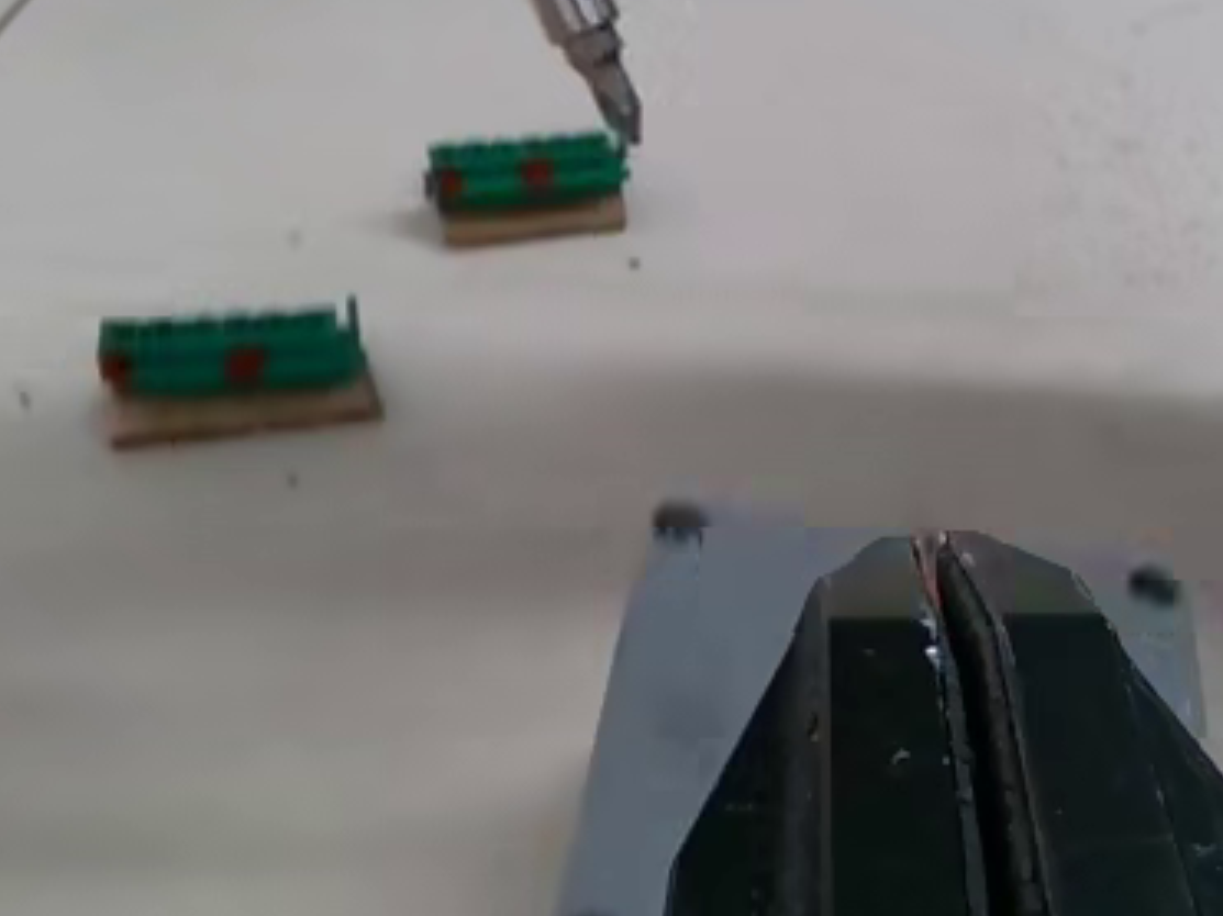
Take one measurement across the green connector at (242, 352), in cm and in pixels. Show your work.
True span ≈ 4.7 cm
Edge pixels: (99, 364), (359, 343)
Span in the image = √((359 - 99)² + (364 - 343)²) = 261 px
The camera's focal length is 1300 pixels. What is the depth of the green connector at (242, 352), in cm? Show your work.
Distance = focal length · true span / span in the image = 1300 · 4.7 / 261 = 23.4 cm
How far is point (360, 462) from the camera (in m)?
0.25
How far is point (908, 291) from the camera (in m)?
0.32
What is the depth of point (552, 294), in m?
0.30
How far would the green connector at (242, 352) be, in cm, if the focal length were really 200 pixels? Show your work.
Distance = focal length · true span / span in the image = 200 · 4.7 / 261 = 3.6 cm
